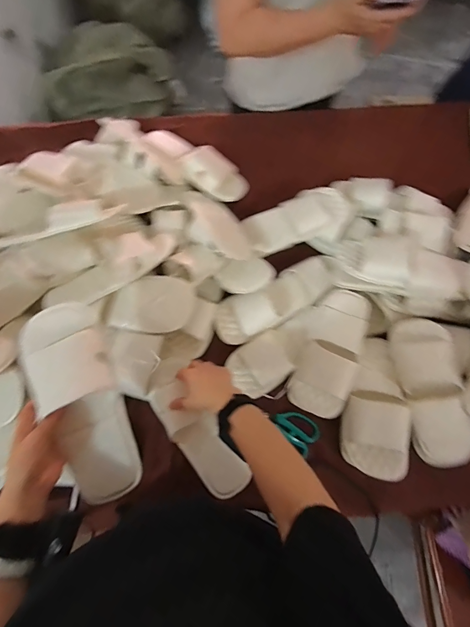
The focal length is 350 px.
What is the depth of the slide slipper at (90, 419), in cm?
50.6
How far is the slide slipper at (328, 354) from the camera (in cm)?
69.5
